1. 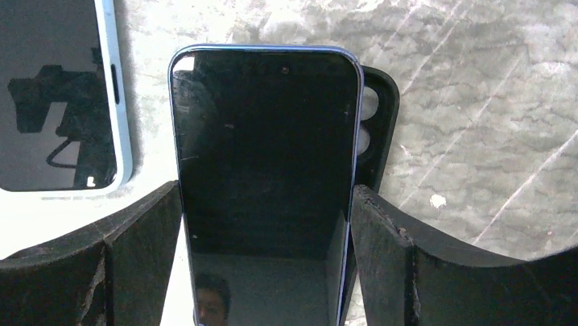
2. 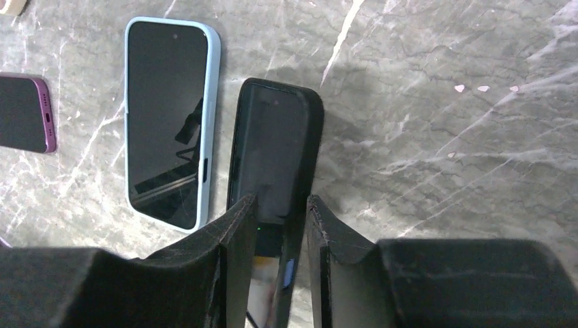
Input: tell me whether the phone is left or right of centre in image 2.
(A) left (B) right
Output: A
